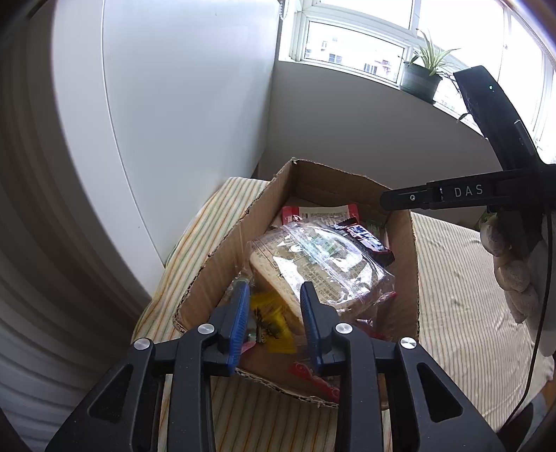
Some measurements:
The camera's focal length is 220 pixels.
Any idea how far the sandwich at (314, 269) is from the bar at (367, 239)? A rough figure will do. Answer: ~8 cm
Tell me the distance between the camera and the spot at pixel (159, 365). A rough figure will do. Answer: ~6 cm
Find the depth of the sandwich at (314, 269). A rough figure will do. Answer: ~16 cm
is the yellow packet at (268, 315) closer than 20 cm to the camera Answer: Yes
